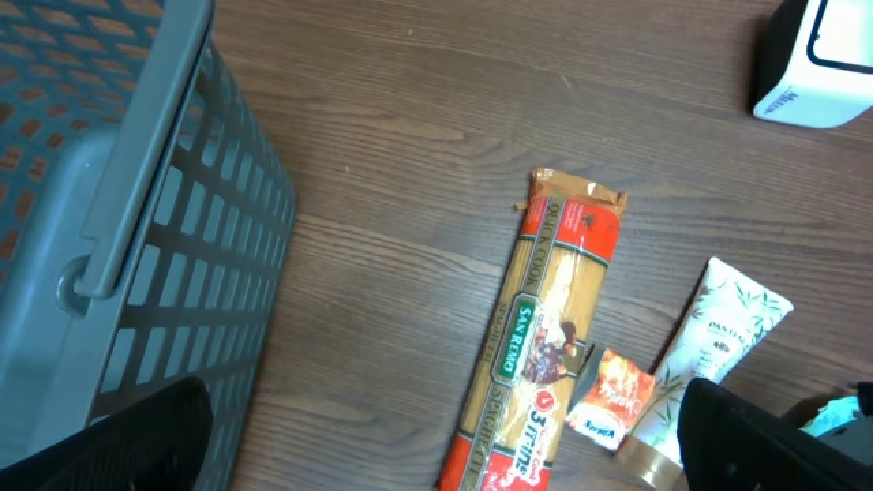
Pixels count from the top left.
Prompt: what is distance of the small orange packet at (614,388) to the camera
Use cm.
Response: The small orange packet at (614,388) sits about 37.2 cm away.

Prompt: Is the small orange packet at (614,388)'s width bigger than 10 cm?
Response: no

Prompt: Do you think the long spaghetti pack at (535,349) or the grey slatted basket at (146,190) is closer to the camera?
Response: Closer: the grey slatted basket

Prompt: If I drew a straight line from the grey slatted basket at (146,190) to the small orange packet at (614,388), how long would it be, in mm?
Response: About 360 mm apart.

